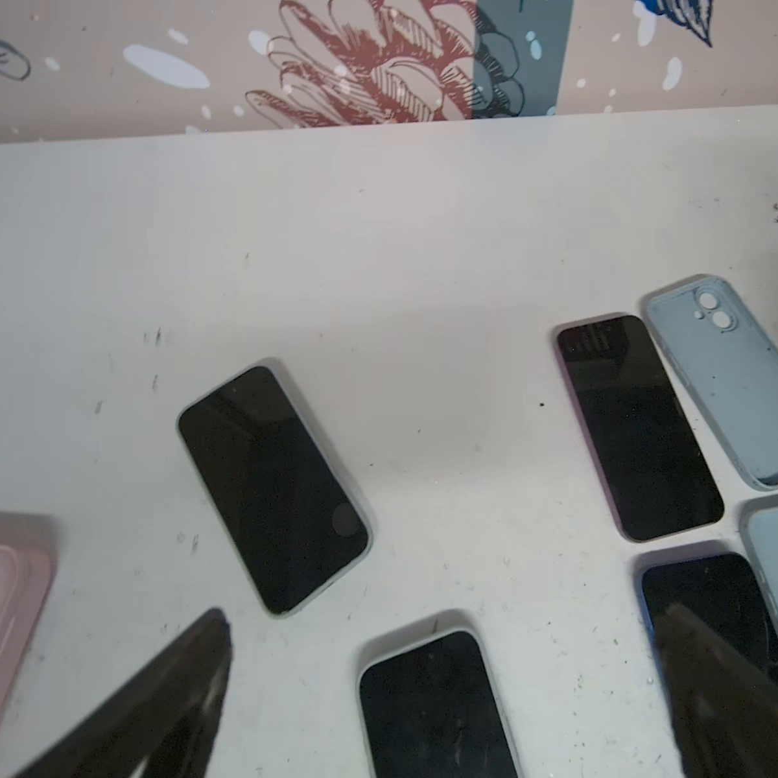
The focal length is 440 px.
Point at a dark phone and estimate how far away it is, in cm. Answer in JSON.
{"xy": [295, 525], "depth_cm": 27.2}
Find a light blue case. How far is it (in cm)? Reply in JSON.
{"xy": [762, 412], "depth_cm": 31.4}
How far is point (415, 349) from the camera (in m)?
0.334
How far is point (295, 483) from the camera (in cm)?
28.2
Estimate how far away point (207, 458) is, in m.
0.287
